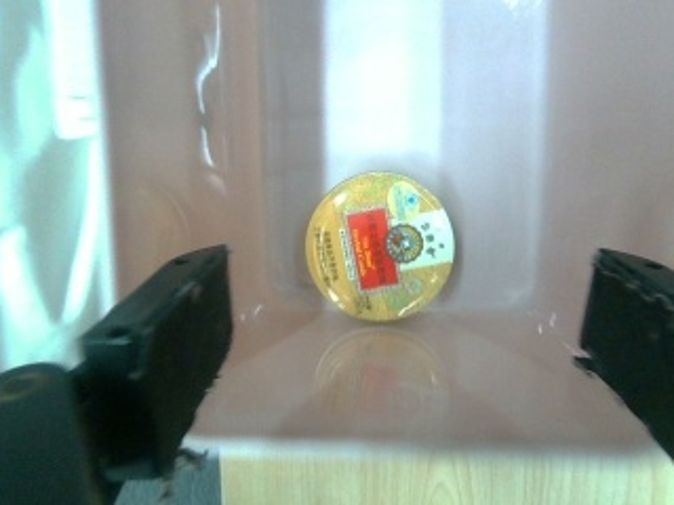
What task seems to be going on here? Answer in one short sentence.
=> The gripper seems to be picking up or placing an item in a bin.
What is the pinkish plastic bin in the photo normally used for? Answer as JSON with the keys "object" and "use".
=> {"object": "plastic bin", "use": "holding or storing items"}
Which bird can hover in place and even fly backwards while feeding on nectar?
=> The hummingbird
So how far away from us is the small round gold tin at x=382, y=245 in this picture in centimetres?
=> About 21.0 centimetres.
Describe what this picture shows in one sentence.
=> A round gold tin with a red label sits in a shiny pinkish plastic bin on a light wood surface, with dark gripper fingers at both sides of the view.
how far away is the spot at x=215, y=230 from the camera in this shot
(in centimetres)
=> 24.5 centimetres, roughly.
